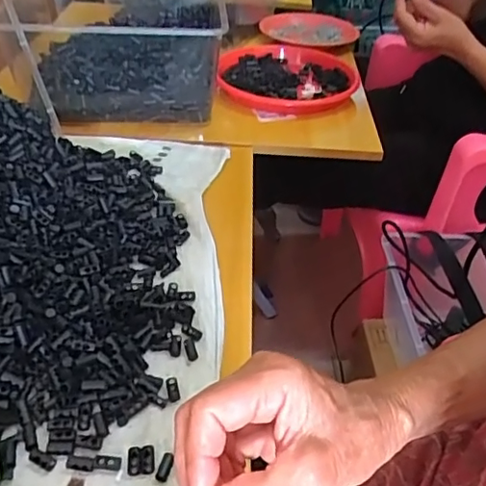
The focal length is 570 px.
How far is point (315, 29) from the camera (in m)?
1.200
